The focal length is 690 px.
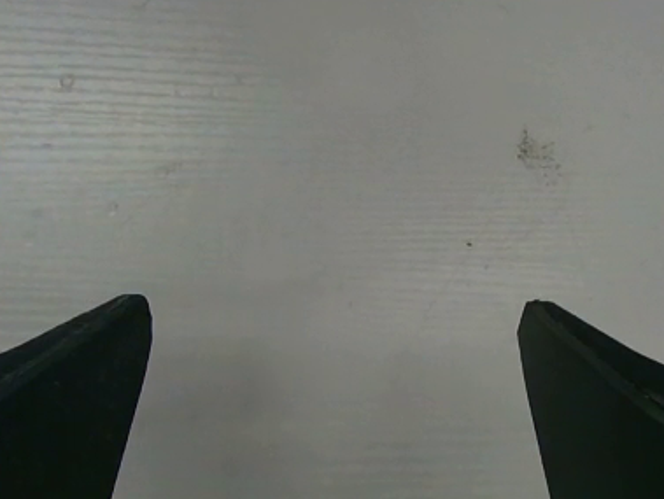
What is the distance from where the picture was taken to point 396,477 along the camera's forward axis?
24.2cm

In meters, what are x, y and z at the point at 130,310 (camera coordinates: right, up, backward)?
(-0.041, -0.013, -0.143)

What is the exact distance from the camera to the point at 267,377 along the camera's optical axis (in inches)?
9.16

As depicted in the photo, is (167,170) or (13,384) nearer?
(13,384)

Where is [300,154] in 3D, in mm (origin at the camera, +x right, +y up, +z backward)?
(-11, 33, -236)

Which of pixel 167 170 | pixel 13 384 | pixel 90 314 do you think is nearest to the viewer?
pixel 13 384

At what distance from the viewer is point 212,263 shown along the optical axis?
0.229 m

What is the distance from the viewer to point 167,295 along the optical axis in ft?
0.741

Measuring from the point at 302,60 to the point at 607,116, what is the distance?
0.121 metres

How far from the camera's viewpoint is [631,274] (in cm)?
26.3

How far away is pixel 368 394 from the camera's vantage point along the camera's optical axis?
0.240m

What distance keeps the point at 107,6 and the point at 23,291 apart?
0.313ft

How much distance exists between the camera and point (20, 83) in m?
0.217

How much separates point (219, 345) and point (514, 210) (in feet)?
0.384

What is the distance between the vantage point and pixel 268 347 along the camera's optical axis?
0.233m

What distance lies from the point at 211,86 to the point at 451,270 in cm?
10.6

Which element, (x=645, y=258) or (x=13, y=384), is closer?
(x=13, y=384)

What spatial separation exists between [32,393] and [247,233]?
0.135 metres

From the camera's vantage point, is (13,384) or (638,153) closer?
(13,384)

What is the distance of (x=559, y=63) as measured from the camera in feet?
0.846

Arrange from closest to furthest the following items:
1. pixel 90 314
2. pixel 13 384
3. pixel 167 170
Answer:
pixel 13 384 < pixel 90 314 < pixel 167 170

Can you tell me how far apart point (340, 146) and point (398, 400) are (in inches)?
3.61

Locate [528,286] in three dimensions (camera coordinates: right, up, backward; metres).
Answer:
(0.073, -0.014, -0.254)
